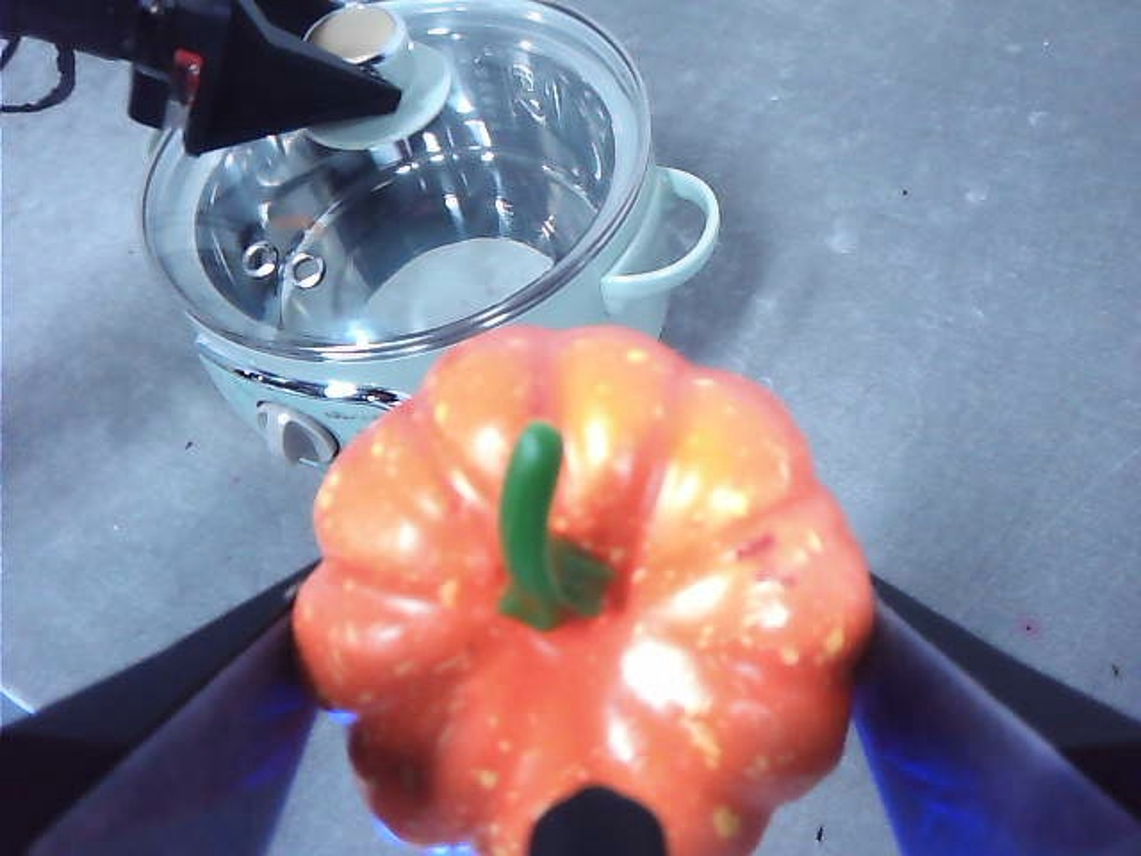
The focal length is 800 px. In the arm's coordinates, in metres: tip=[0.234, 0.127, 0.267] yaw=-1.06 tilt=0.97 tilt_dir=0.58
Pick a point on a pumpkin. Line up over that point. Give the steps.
Pumpkin: at (591, 607)
Spot straight below the gripper: (584, 580)
Offset right in the image: about 0.004 m
Offset up in the image: about -0.019 m
Image right, in the arm's axes = (cos(yaw), sin(yaw)) = (cos(-1.06), sin(-1.06)) = (0.489, -0.872)
Image up, in the arm's axes = (-sin(yaw), cos(yaw)) = (0.872, 0.489)
Move = offset right * image right + offset up * image up = 0.004 * (0.489, -0.872) + (-0.019) * (0.872, 0.489) = (-0.015, -0.013) m
Goal = tip + move = (0.234, 0.127) + (-0.015, -0.013) = (0.219, 0.114) m
Length of the move = sqrt((-0.015)^2 + (-0.013)^2) = 0.01985 m
Already lined up (within 0.02 m)? 0.01985 < 0.02, so yes
